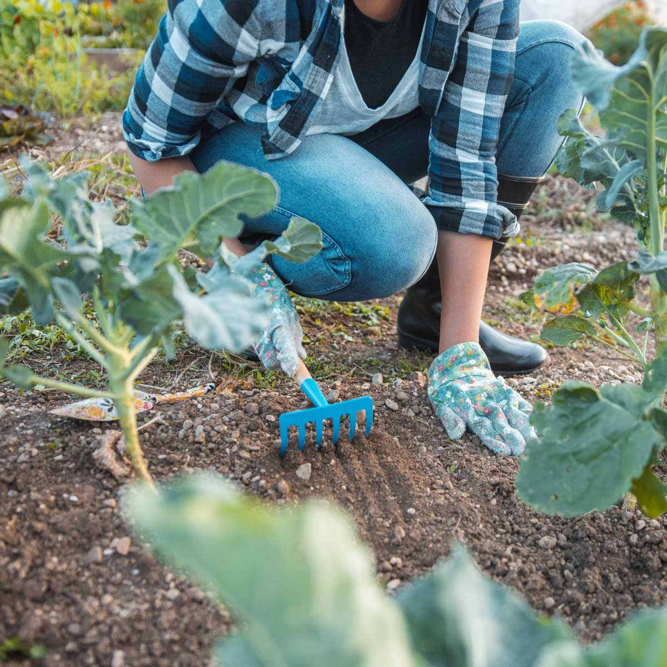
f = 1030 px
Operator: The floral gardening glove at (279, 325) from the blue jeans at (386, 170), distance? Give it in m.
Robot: 0.307 metres.
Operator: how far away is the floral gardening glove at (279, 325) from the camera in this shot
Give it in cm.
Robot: 147.0 centimetres.
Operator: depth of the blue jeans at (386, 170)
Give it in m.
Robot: 1.578 metres.
